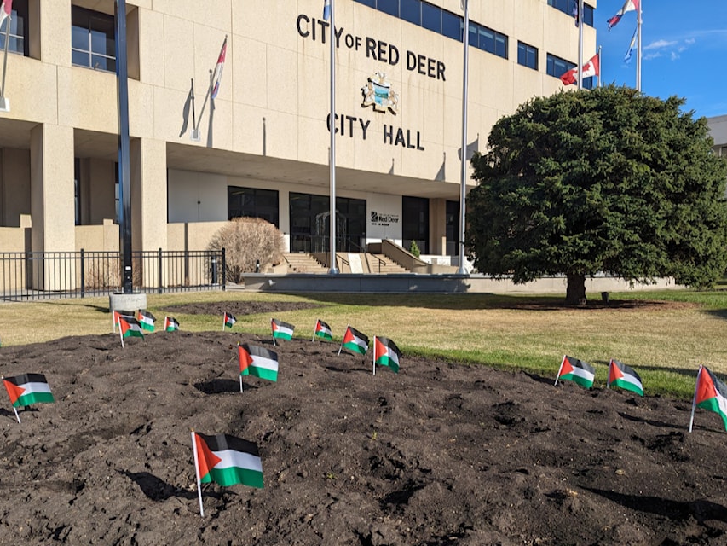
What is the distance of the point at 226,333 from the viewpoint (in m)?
8.41

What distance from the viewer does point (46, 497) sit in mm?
3044

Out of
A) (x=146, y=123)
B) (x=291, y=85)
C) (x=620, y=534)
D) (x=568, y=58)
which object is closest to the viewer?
(x=620, y=534)

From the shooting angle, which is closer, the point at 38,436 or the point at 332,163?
the point at 38,436

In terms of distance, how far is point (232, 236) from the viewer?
83.4ft

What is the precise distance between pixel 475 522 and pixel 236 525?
45.1 inches

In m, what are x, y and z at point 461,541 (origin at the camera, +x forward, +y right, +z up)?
(2.51, 0.43, -1.18)

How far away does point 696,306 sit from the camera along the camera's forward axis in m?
15.4

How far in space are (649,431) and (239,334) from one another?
5.83 metres

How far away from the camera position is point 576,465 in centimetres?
346

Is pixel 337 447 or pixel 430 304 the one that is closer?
pixel 337 447

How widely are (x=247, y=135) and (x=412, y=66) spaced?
37.3ft

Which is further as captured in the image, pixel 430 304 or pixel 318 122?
pixel 318 122

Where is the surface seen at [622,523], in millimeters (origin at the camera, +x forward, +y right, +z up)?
(2714, 1233, -1190)

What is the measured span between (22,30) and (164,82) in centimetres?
543

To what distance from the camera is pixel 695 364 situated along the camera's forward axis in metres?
7.17

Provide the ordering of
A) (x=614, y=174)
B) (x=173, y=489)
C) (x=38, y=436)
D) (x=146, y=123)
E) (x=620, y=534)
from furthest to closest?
(x=146, y=123), (x=614, y=174), (x=38, y=436), (x=173, y=489), (x=620, y=534)

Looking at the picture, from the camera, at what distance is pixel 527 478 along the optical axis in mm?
3158

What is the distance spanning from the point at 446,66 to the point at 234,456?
108 ft

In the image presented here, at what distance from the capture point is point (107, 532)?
2.67 m

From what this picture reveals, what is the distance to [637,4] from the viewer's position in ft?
92.9

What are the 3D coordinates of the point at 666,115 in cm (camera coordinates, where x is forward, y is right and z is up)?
(1482, 788, 409)

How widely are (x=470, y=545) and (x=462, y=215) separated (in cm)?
2444
